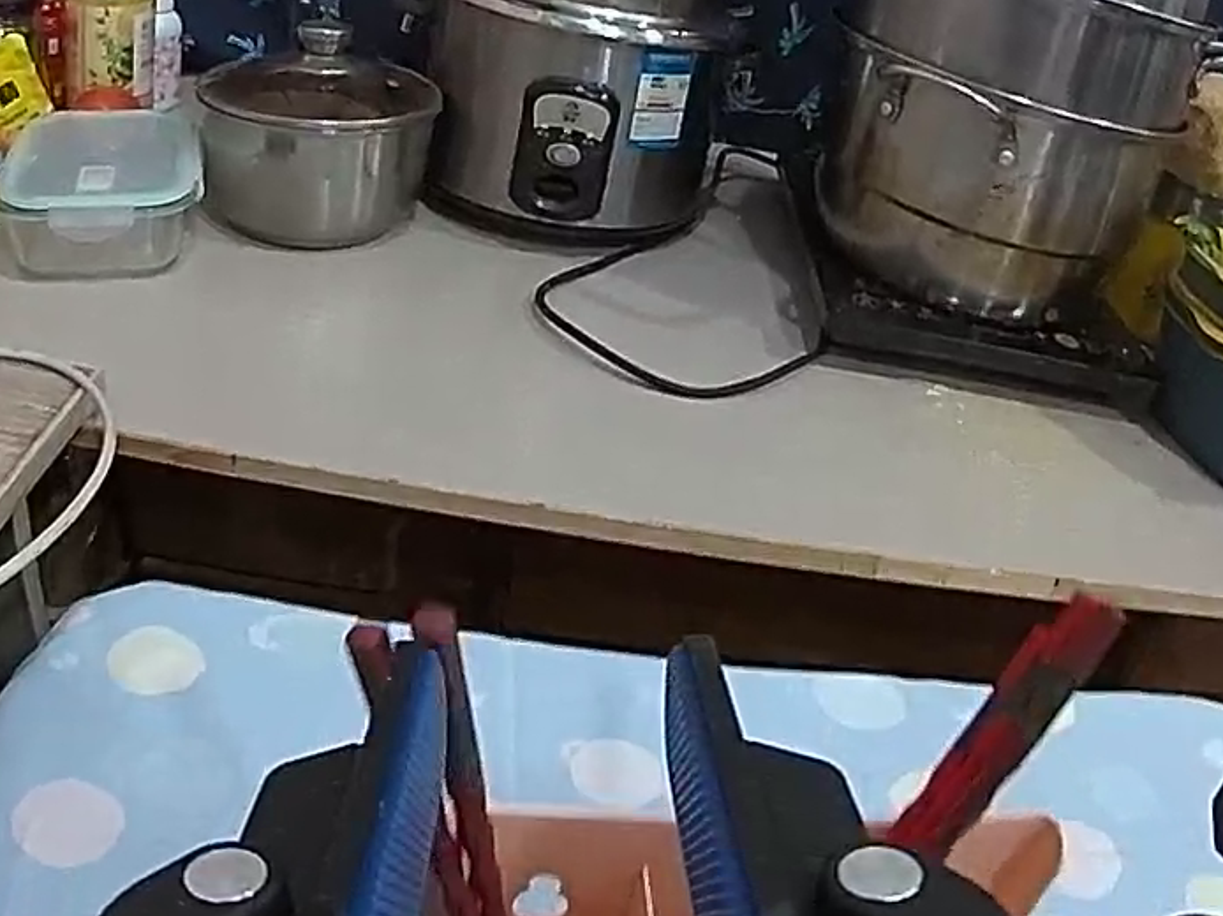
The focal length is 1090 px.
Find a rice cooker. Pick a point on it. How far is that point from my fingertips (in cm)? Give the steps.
Where the fingertips would meet: at (550, 667), depth: about 13.1 cm
Rice cooker: at (582, 34), depth: about 75.4 cm
Ahead = object depth - fingertip depth = 75.4 - 13.1 = 62.3 cm
Right of the fingertips: about 2.2 cm
Down from the fingertips: about -28.8 cm
Distance = sqrt(ahead^2 + right^2 + down^2) = sqrt(62.3^2 + 2.2^2 + (-28.8)^2) = 68.7 cm
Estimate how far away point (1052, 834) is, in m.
0.28
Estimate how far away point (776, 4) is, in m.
1.01
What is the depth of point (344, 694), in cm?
48.8
